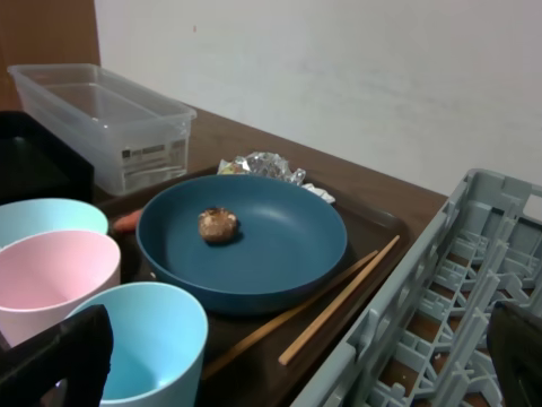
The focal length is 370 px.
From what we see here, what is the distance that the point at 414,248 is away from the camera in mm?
271

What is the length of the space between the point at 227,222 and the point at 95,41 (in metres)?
0.834

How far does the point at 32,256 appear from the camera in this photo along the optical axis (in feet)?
0.856

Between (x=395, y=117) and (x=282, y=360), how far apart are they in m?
0.452

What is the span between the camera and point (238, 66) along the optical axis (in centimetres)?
75.0

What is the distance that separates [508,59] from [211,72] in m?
0.564

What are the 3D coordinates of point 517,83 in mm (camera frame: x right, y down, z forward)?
(342, -167, 475)

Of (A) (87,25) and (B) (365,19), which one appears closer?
(B) (365,19)

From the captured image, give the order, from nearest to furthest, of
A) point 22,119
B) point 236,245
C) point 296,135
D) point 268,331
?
1. point 268,331
2. point 236,245
3. point 22,119
4. point 296,135

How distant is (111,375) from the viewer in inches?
9.53

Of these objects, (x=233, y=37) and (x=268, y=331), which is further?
(x=233, y=37)

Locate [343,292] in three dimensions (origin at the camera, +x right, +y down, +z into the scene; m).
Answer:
(0.072, 0.087, 0.357)

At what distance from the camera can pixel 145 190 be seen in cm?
48.5

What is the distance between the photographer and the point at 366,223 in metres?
0.480

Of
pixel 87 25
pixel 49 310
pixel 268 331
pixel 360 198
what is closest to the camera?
pixel 49 310

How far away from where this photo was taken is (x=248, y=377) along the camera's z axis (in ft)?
0.892

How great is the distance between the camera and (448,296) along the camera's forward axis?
1.162 feet

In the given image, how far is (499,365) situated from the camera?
0.084 meters

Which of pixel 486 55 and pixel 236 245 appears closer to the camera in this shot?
pixel 236 245

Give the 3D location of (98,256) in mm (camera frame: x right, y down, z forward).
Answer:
(-120, 37, 269)

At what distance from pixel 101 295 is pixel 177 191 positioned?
8.03 inches

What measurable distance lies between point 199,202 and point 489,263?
320 mm
